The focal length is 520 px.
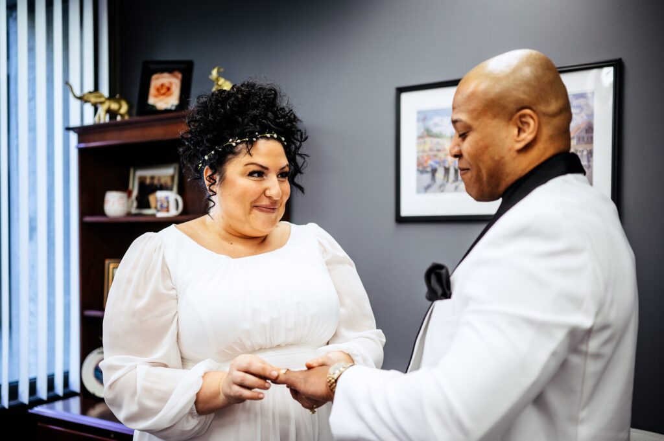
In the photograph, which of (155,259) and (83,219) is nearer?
(155,259)

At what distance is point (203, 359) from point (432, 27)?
171cm

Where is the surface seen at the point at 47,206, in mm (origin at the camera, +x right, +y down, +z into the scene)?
(-1562, -78, 2846)

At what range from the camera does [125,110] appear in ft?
9.14

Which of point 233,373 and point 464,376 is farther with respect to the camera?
point 233,373

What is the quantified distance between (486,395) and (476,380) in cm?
3

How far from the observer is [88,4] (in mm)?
3051

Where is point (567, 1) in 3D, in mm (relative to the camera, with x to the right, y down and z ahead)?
(922, -860, 2037)

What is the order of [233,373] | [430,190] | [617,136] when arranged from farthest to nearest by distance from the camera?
[430,190] → [617,136] → [233,373]

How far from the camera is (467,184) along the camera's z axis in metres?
1.05

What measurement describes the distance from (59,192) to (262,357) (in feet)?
6.82

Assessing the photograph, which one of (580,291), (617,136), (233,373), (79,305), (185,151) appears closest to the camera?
(580,291)

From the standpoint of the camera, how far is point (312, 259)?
5.11 ft

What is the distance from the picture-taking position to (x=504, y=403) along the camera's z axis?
80 centimetres

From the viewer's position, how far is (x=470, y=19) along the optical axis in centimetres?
221

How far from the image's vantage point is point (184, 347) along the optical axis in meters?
1.37

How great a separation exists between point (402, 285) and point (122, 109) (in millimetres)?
1741

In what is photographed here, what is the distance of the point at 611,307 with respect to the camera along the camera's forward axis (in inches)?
33.0

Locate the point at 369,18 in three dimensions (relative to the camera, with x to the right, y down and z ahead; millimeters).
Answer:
(177, -945, 2426)

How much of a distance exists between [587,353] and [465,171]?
397 mm

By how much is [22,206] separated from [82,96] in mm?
651

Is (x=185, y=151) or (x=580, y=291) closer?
(x=580, y=291)

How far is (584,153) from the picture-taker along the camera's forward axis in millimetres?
1976
